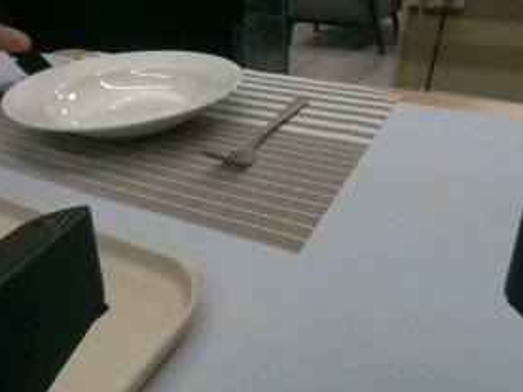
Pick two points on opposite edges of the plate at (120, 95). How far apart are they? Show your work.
Actual span: about 19.9 cm
Opposite edges: (2, 105), (238, 86)
Span in the image = sqrt((238 - 2)^2 + (105 - 86)^2) = 237 px
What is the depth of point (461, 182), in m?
0.294
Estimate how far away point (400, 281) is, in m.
0.217
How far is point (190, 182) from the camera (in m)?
0.303
